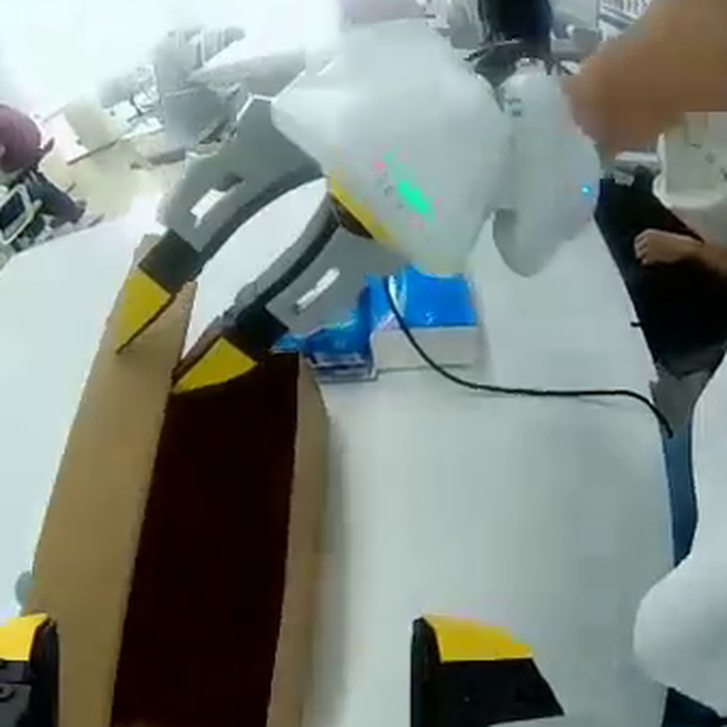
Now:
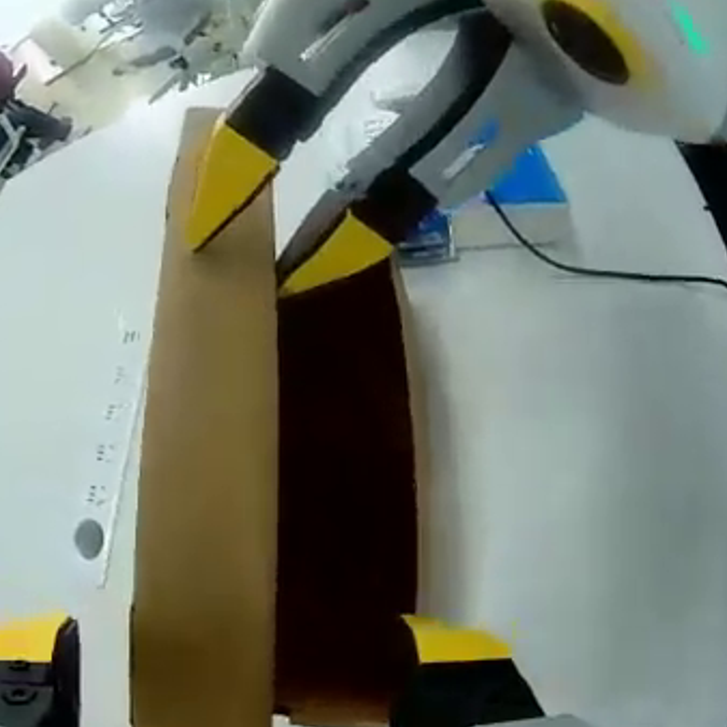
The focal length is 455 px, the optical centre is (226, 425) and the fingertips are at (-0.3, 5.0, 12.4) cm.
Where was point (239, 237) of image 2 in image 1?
[152, 345]
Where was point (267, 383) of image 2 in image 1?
[145, 468]
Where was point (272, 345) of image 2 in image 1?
[156, 435]
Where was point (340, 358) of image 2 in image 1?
[245, 453]
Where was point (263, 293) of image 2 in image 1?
[159, 391]
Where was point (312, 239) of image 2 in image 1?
[197, 353]
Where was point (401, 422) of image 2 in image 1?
[280, 513]
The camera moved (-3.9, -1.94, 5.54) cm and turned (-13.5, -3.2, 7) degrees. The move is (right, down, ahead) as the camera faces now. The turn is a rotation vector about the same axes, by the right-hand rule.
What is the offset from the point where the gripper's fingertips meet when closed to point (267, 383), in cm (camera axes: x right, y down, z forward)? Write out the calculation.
Same point in image 1: (145, 468)
Lens distortion: small
Without the rotation = (145, 468) rotated by (13.5, 3.2, -7) degrees = (170, 369)
Shift in x = 170 − 267 = -97 px
Pixels from centre = 170 − 226 = -56 px
Depth = (focal length × move right − pixels from centre × move ahead) ÷ shift = (455 × (-3.9) − (-56) × 5.54) ÷ (-97) = (-1774.5 − (-310.24)) ÷ (-97) = -1464.26 ÷ (-97) = 15.1 cm
Right of the camera = (x − centre x) × depth ÷ focal length = (267 − 226) × 15.1 ÷ 455 = 1.4 cm
Down from the camera = (y − centre y) × depth ÷ focal length = (383 − 425) × 15.1 ÷ 455 = -1.4 cm
Offset = (right, down, depth) − fingertips = (1.4, -1.4, 15.1) − (-0.3, 5.0, 12.4) = (1.7, -6.4, 2.7) cm
If I closed now, would that point be between the fingertips? no
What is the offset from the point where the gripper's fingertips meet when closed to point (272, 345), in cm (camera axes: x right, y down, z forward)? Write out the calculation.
Same point in image 1: (156, 435)
Lens distortion: small
Without the rotation = (156, 435) rotated by (13.5, 3.2, -7) degrees = (176, 334)
Shift in x = 176 − 272 = -96 px
Pixels from centre = 176 − 226 = -50 px
Depth = (focal length × move right − pixels from centre × move ahead) ÷ shift = (455 × (-3.9) − (-50) × 5.54) ÷ (-96) = (-1774.5 − (-277)) ÷ (-96) = -1497.5 ÷ (-96) = 15.6 cm
Right of the camera = (x − centre x) × depth ÷ focal length = (272 − 226) × 15.6 ÷ 455 = 1.6 cm
Down from the camera = (y − centre y) × depth ÷ focal length = (345 − 425) × 15.6 ÷ 455 = -2.7 cm
Offset = (right, down, depth) − fingertips = (1.6, -2.7, 15.6) − (-0.3, 5.0, 12.4) = (1.9, -7.7, 3.2) cm
If I closed now, would that point be between the fingertips? no
